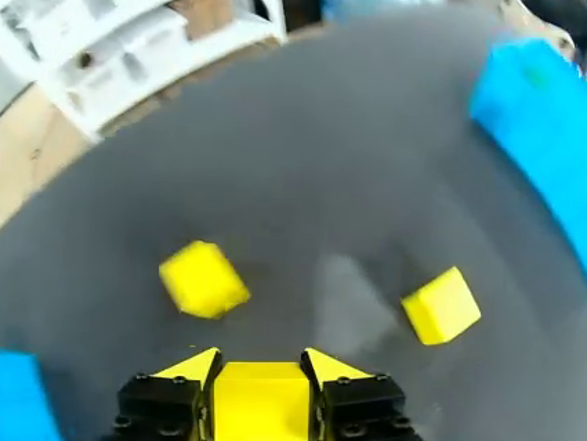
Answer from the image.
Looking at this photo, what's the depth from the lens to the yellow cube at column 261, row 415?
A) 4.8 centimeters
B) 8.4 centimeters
B) 8.4 centimeters
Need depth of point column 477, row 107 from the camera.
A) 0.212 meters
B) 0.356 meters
A) 0.212 meters
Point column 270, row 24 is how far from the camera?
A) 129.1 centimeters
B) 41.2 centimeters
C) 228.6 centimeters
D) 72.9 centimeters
A) 129.1 centimeters
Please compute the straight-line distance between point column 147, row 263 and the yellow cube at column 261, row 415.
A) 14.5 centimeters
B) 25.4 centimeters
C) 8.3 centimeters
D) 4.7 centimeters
A) 14.5 centimeters
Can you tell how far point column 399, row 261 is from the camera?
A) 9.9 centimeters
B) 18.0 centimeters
B) 18.0 centimeters
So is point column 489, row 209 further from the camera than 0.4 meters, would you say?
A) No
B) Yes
A) No
